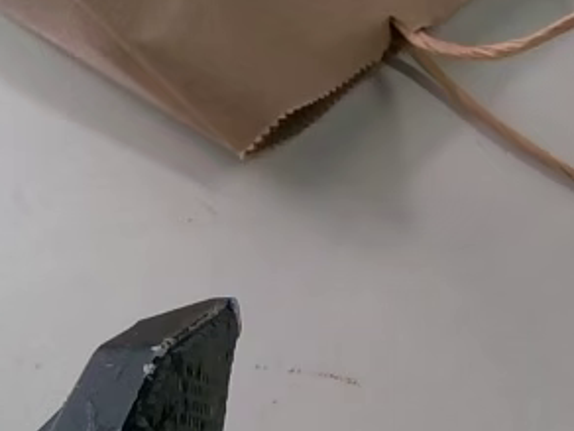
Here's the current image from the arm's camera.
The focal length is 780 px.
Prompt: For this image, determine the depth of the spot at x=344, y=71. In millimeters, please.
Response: 196

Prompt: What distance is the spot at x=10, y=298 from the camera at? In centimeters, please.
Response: 16.2

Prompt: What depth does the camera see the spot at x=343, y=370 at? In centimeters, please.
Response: 15.2

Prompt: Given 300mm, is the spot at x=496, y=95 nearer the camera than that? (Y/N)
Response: Y

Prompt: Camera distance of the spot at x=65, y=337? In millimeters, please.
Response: 156

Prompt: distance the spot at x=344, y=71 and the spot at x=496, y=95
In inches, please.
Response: 1.6

